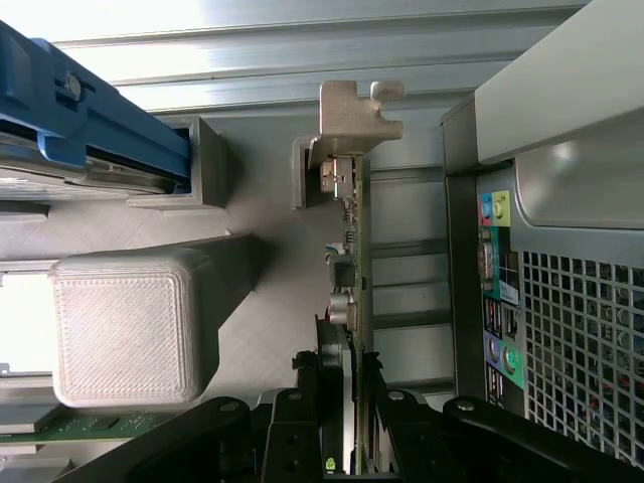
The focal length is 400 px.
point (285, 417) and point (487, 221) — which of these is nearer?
point (285, 417)

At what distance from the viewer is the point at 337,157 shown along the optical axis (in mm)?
124

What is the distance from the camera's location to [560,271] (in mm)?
137

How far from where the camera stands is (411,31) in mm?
211

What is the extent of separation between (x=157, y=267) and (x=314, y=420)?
49mm

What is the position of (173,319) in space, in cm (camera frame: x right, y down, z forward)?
(-2.7, 1.3, 7.2)

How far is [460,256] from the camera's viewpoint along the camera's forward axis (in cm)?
20.1

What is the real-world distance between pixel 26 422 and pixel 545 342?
0.785ft

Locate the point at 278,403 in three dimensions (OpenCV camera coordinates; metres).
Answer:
(-0.011, 0.040, 0.101)

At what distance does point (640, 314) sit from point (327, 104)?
0.098 meters

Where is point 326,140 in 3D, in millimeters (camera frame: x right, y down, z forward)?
(1, -26, 96)

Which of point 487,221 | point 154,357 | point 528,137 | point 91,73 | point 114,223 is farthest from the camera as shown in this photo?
point 114,223

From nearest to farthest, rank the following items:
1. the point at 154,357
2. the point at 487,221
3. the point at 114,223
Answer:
the point at 154,357 < the point at 487,221 < the point at 114,223

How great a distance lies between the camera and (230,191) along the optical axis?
8.27 inches

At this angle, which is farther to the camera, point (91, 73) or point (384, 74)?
point (384, 74)

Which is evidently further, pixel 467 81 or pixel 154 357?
pixel 467 81

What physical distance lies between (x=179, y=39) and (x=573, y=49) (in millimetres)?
189

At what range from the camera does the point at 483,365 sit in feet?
0.674

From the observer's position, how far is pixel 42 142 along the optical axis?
0.079 m

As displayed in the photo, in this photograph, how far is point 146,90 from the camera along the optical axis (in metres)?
0.212

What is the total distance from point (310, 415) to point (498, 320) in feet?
0.419

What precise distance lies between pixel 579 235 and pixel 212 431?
122 mm

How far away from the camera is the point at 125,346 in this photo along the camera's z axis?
2.84 inches
